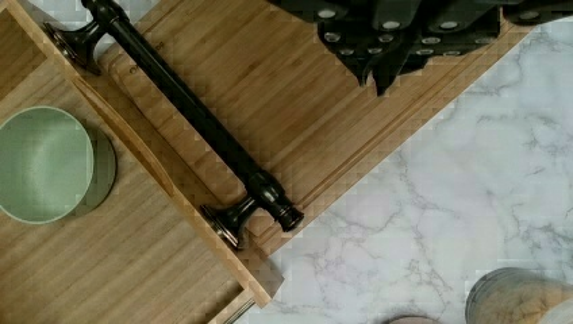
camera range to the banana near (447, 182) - can't see any banana
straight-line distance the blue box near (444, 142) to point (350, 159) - blue box not visible
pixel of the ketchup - not in this picture
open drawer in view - yes
